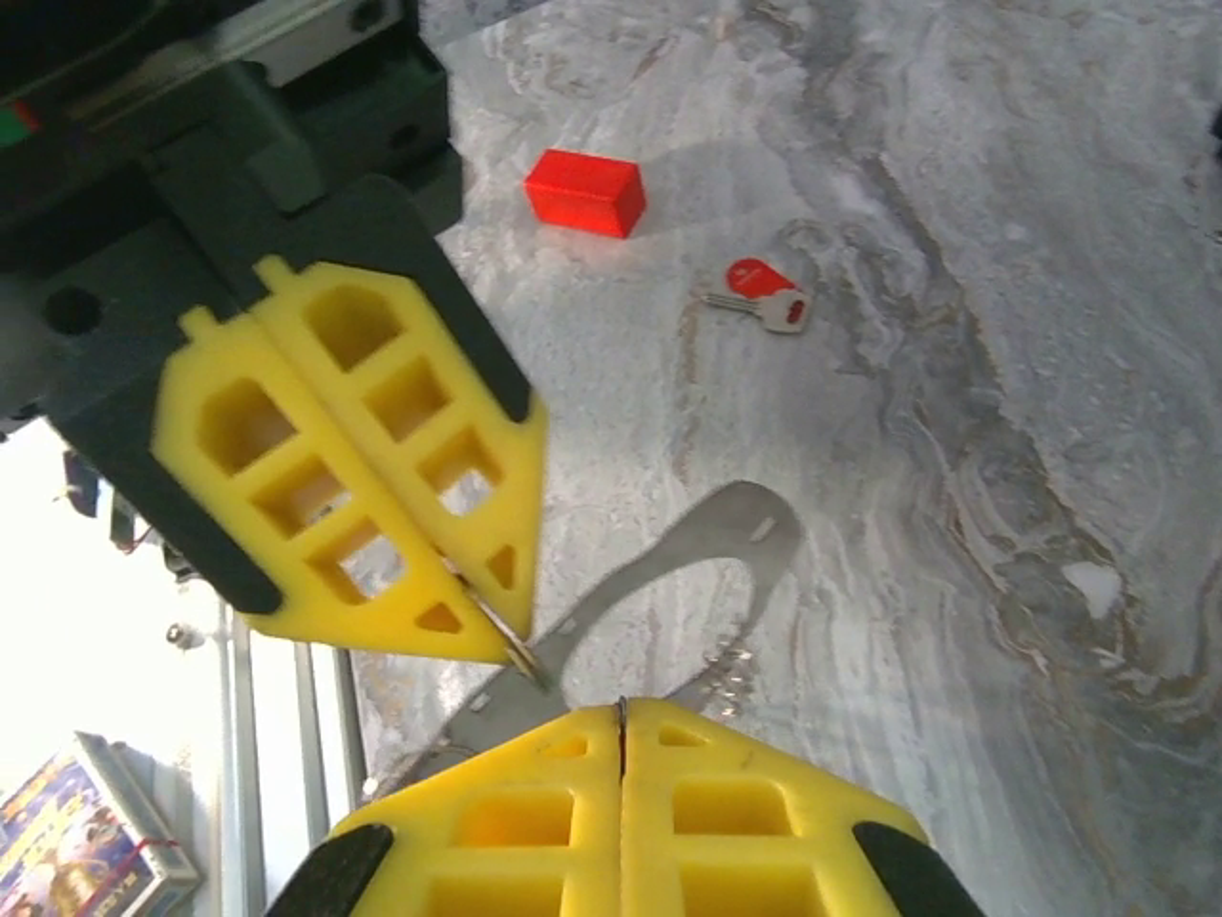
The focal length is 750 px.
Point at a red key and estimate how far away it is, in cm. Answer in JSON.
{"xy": [764, 291], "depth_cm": 37.2}
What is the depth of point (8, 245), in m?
0.087
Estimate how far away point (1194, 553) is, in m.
0.274
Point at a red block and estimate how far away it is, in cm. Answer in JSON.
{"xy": [585, 191], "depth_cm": 39.7}
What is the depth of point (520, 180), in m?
0.459
